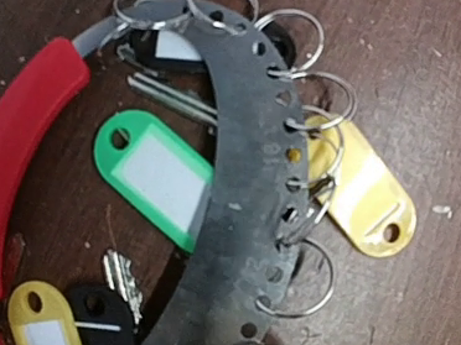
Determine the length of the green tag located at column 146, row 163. About 37 mm.
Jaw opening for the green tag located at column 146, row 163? About 22 mm.
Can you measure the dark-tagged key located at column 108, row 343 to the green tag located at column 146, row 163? About 51 mm.
